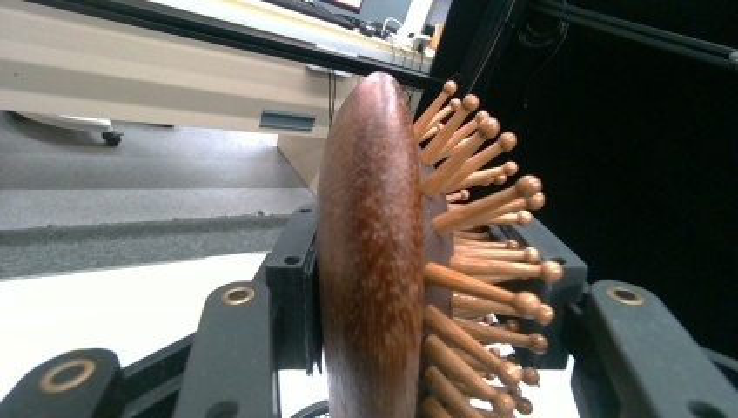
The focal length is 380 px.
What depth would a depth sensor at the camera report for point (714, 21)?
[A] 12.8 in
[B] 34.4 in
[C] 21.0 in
B
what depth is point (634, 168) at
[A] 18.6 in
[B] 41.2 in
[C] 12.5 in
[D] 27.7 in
B
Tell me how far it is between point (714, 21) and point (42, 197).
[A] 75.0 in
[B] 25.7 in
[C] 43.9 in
A
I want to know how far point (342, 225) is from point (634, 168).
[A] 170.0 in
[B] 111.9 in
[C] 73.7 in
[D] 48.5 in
D
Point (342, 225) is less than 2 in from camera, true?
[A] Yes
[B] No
B
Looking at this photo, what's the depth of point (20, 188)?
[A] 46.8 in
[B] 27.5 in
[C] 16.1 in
A
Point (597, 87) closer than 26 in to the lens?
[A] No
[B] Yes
A
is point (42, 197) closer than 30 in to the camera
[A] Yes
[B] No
B
